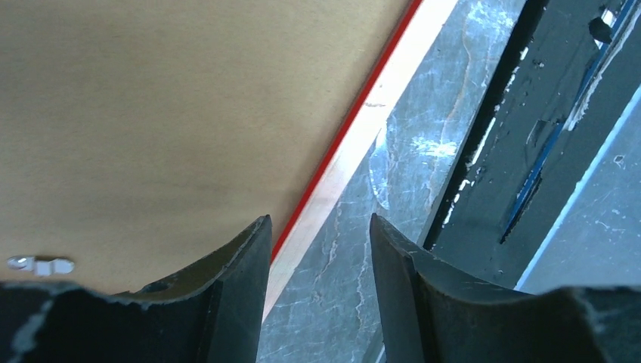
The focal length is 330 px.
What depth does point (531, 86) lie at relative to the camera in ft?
0.665

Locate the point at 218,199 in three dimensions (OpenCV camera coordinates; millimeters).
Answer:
(-52, 8, 159)

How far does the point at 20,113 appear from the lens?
0.118 meters

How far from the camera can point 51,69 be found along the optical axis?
0.377 feet

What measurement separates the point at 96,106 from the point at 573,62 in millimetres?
261

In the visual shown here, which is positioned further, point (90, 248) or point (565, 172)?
point (565, 172)

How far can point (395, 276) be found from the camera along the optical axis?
3.86 inches

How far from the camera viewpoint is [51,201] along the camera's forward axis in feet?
0.440

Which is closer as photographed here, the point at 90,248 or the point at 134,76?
the point at 134,76

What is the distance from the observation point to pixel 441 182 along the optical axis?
21.6cm

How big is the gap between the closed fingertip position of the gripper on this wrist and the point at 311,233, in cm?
2.9

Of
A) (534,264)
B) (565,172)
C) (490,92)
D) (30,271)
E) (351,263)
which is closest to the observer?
(30,271)

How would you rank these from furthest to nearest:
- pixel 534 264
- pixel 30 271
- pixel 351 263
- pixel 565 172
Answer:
1. pixel 534 264
2. pixel 565 172
3. pixel 351 263
4. pixel 30 271

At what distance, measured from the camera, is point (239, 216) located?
167 mm

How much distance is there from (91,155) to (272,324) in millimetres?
154

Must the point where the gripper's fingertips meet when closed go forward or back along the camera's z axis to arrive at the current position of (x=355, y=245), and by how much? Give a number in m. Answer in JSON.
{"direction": "forward", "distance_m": 0.068}

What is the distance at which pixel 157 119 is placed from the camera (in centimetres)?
13.3

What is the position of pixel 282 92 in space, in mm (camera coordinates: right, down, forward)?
(-19, -40, 145)

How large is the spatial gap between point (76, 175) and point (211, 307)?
105 millimetres

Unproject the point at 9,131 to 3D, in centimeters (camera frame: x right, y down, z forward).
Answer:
(-11.6, -1.9, 11.9)

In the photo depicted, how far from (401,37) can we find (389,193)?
0.094m

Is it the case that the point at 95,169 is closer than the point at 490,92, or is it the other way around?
the point at 95,169

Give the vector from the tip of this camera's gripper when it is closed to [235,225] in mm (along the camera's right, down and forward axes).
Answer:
(-45, 4, 20)

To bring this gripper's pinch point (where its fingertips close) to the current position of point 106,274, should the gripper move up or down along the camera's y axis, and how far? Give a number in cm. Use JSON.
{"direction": "down", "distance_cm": 2.6}

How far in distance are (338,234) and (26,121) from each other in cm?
15.8

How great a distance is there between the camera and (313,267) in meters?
0.213

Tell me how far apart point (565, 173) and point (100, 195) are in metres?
0.301
